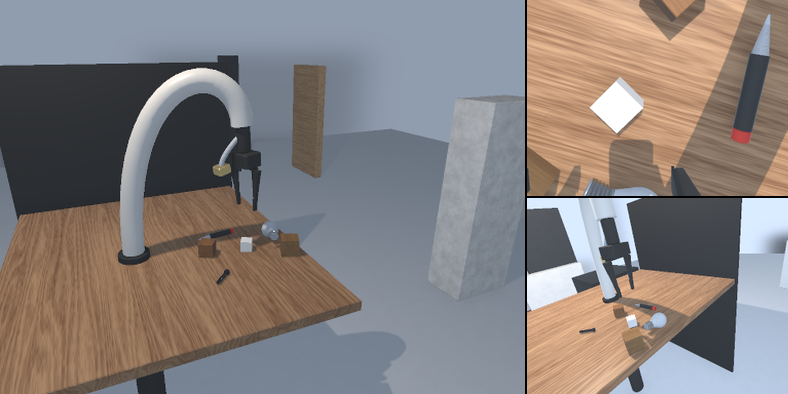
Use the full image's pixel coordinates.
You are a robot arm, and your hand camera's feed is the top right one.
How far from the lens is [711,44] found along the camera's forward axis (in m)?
0.242

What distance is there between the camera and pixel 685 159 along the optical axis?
0.878ft

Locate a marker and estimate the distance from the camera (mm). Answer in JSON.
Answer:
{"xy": [752, 87], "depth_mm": 235}

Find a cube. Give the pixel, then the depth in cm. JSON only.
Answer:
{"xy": [618, 105], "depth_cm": 21.7}

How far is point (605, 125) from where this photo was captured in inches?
10.08

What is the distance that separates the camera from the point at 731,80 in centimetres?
25.1

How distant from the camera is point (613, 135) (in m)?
0.259

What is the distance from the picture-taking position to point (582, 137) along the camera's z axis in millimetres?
258

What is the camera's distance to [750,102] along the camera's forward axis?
23.7 cm

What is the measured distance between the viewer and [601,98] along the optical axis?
0.215 meters
